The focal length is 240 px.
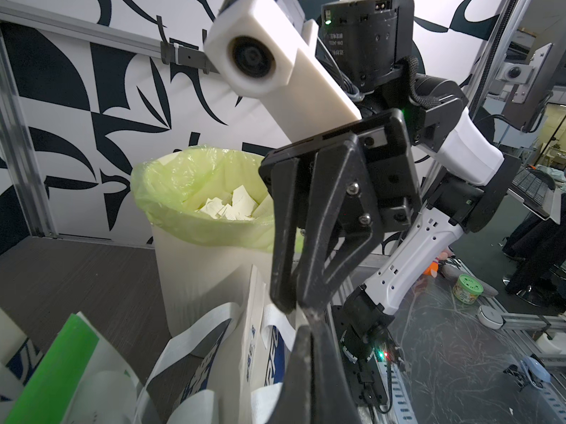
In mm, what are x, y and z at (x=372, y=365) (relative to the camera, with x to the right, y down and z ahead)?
(186, 296, 485)

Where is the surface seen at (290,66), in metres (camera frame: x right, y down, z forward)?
(0.004, -0.064, 0.110)

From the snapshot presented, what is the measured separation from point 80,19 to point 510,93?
0.934m

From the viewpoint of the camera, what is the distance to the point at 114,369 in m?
0.237

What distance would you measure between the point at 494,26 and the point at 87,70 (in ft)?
2.953

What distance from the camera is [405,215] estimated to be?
0.141 m

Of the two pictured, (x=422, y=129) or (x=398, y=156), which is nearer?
(x=398, y=156)

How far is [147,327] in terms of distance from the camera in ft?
1.655

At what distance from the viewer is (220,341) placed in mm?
295

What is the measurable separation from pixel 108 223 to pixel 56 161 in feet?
0.582

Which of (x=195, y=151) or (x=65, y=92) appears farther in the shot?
(x=65, y=92)

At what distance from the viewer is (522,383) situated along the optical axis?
0.485 meters

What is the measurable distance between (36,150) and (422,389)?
97.6 cm

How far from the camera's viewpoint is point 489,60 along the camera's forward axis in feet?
1.614

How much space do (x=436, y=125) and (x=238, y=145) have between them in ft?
1.579

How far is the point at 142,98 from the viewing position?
566 mm

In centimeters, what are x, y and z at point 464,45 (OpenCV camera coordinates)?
(42.8, -36.8, 50.9)

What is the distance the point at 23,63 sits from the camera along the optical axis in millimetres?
534

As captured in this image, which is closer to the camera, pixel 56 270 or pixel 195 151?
pixel 195 151

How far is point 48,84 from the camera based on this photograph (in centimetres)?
55.2

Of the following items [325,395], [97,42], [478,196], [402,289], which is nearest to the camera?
[325,395]

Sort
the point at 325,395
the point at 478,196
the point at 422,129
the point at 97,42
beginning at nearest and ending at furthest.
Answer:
1. the point at 325,395
2. the point at 422,129
3. the point at 478,196
4. the point at 97,42

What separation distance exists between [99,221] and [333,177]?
78.5 cm
